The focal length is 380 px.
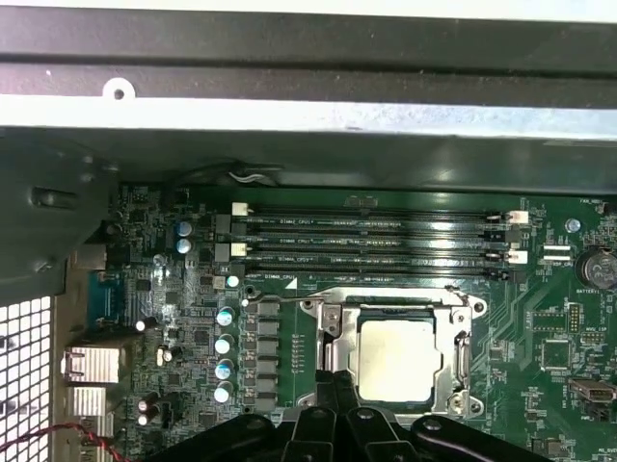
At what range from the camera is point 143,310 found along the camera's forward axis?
209 mm

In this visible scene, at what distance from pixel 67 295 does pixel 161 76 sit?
0.160m

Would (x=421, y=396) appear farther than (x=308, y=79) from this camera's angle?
Yes

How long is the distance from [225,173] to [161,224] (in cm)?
5.4

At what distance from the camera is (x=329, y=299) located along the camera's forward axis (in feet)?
0.680

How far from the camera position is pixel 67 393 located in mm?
180

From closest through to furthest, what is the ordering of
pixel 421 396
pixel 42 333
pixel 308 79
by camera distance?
pixel 308 79, pixel 42 333, pixel 421 396

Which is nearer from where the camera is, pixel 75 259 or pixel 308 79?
pixel 308 79

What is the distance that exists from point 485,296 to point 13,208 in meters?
0.214

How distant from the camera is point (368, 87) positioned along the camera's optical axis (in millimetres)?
61

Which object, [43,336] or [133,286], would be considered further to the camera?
[133,286]

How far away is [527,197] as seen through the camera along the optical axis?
21.1cm

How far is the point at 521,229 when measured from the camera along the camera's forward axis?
21.1 centimetres

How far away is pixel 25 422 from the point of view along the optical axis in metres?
0.157

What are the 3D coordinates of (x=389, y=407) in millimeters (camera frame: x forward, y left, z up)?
(203, -43, -92)

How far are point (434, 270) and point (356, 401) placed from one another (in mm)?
107

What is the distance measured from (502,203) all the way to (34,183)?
0.214 m

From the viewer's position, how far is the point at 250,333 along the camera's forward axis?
20.8 cm

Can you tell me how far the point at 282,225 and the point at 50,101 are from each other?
0.150 metres

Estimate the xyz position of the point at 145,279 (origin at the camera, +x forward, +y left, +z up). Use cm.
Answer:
(20.8, 9.0, -2.4)

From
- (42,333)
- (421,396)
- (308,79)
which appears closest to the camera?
(308,79)

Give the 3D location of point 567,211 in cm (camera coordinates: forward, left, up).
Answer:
(21.1, -14.5, 1.4)

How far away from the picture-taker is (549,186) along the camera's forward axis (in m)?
0.190
